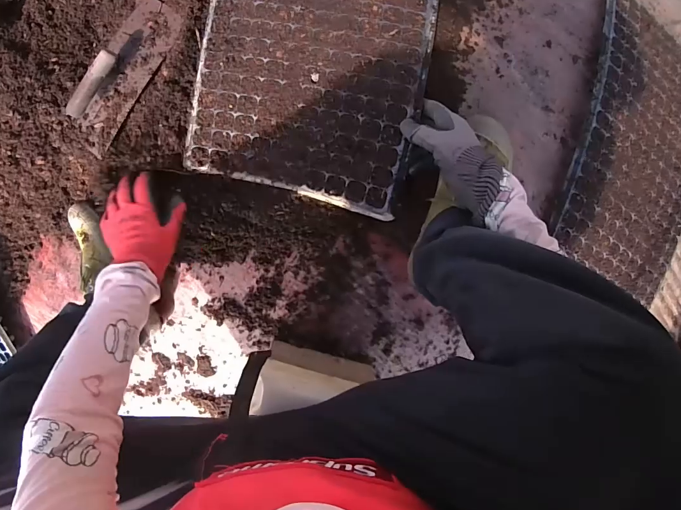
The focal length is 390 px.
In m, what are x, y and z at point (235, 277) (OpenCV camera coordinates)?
(-0.155, 0.032, 0.566)

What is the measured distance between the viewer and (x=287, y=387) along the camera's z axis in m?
0.449

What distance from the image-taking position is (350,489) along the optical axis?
7.36 inches

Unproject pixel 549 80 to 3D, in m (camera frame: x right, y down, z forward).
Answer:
(0.310, -0.252, 0.462)

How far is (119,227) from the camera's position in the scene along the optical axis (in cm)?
42.8

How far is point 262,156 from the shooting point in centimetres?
47.6

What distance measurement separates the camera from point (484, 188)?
1.231 feet

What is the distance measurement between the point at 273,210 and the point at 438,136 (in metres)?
0.231

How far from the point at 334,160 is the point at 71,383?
37.1 centimetres

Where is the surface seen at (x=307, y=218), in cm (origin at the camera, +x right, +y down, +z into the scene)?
(-4.2, -4.7, 50.6)

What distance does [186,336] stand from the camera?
0.600m

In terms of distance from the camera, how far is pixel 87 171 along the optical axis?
499 millimetres

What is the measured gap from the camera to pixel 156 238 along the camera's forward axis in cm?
43.3

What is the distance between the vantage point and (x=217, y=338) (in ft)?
1.963
